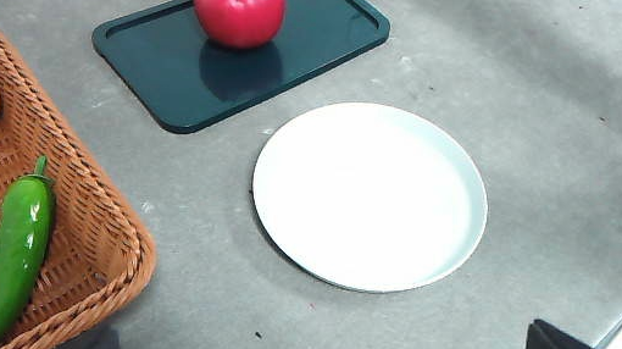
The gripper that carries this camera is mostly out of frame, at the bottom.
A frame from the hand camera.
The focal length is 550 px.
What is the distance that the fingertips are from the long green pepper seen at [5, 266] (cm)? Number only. 30.2
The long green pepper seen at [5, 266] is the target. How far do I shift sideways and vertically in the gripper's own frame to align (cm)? 20.1 left and 8.7 down
